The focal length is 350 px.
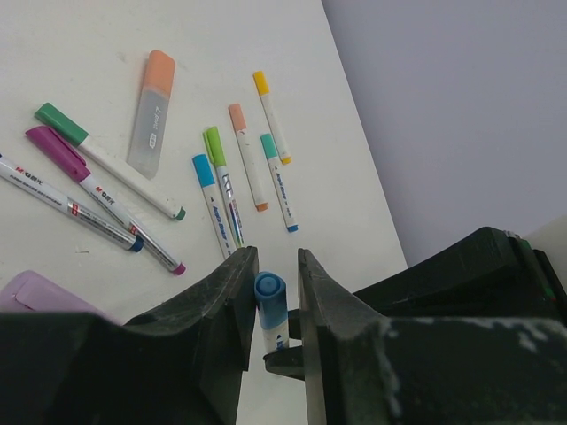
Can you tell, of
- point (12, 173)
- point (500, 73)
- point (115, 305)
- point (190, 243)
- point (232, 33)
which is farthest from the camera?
point (500, 73)

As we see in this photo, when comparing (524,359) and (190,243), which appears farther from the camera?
(190,243)

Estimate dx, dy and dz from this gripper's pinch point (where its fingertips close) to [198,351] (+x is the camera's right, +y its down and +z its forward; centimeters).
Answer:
(-1.0, 0.6, -9.2)

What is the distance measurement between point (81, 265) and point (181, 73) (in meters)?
0.208

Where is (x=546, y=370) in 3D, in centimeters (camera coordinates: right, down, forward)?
(2.4, 1.4, 3.1)

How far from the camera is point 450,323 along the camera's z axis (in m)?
0.034

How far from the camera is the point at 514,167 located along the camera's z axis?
615 millimetres

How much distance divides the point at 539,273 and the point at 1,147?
29.0 centimetres

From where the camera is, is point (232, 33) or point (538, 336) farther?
point (232, 33)

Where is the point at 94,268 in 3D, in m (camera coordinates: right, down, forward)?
(-0.129, 0.035, 0.230)

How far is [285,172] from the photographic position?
44.3 cm

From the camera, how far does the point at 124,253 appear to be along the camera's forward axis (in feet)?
0.818

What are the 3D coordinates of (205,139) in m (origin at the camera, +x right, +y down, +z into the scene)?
(-0.081, -0.075, 0.341)

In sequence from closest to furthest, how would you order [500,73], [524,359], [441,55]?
[524,359] → [500,73] → [441,55]

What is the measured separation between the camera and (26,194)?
0.687ft

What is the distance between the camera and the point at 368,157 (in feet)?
2.262

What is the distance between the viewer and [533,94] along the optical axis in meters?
0.579

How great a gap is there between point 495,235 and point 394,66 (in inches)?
25.50

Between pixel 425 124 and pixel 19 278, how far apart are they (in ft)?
2.262

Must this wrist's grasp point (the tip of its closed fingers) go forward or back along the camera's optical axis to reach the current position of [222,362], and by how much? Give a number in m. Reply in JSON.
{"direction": "back", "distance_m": 0.075}

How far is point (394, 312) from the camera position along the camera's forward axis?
166 mm

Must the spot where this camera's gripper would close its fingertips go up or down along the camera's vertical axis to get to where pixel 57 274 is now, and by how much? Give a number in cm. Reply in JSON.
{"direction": "down", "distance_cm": 2.0}

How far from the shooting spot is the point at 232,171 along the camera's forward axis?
364mm

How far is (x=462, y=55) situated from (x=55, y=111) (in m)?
0.661

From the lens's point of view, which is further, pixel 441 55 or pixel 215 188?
pixel 441 55

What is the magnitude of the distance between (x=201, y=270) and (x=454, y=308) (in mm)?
207

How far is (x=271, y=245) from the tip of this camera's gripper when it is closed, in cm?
23.5
